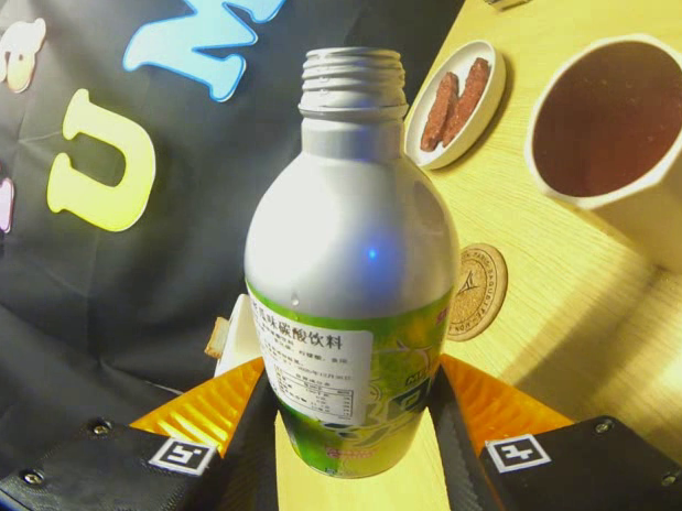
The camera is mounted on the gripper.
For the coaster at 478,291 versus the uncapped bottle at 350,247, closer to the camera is the uncapped bottle.
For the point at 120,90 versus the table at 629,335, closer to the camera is the table at 629,335.
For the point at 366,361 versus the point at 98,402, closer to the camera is the point at 366,361.
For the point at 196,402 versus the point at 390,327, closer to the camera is the point at 390,327.
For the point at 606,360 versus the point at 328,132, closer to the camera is the point at 328,132.
